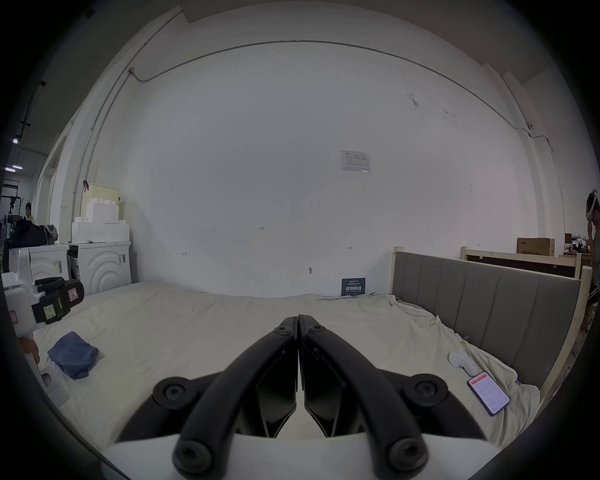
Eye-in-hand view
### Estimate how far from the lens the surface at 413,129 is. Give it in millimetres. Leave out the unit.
1184

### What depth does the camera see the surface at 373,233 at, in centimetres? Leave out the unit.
120.6

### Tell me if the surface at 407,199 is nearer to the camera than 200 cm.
Yes

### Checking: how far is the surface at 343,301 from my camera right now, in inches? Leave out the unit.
41.1

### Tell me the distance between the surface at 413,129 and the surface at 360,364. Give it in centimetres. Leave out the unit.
183.5

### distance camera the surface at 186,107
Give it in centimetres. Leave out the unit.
118.8

